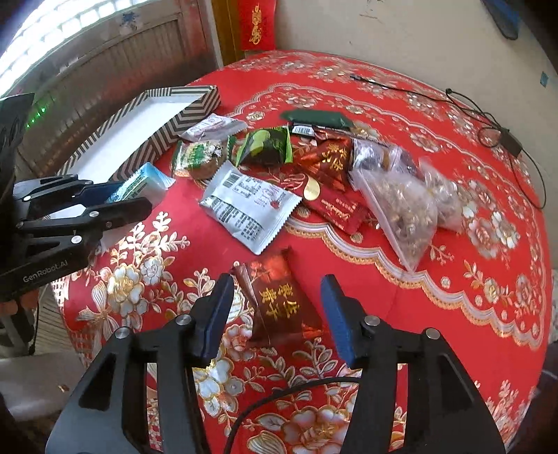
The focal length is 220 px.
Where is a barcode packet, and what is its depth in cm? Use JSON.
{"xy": [253, 209], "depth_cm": 17.3}
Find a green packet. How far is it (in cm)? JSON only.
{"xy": [268, 145], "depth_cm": 19.5}
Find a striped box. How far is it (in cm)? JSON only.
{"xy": [165, 136], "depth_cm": 23.9}
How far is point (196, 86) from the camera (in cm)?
29.0
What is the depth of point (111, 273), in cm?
16.8
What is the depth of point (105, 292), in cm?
15.8
